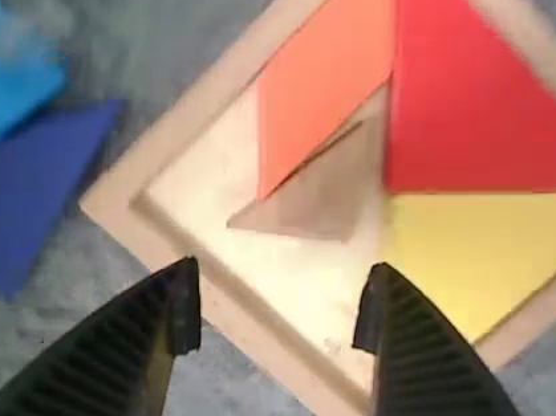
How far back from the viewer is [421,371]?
0.317ft

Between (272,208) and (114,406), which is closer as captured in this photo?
(114,406)

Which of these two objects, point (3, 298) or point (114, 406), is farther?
point (3, 298)

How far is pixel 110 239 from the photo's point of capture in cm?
17.9

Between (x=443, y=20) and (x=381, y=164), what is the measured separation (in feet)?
0.141

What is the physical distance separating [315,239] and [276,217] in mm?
13

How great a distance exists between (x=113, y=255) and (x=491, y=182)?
0.372ft

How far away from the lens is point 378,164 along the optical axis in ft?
0.574

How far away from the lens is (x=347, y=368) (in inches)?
7.42

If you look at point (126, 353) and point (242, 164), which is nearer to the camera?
point (126, 353)

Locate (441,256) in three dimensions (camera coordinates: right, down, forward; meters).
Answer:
(0.048, 0.014, 0.180)

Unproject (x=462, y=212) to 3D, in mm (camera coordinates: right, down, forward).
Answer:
(53, 1, 177)

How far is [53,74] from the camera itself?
15.8 centimetres

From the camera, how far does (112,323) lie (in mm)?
105

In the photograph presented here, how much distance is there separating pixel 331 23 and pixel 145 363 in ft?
0.354

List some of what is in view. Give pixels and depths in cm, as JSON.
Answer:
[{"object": "yellow triangle", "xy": [487, 252], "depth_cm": 17.9}, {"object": "dark blue triangle", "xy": [31, 184], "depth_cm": 16.4}, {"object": "brownish triangle", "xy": [323, 198], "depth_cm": 17.6}, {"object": "red triangle", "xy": [487, 90], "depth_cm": 16.9}, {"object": "square wooden tray", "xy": [223, 85], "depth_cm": 16.1}, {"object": "light blue triangle", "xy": [1, 70], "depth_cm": 15.3}]

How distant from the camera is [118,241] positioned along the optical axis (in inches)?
7.05

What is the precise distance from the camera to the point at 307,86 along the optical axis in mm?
168
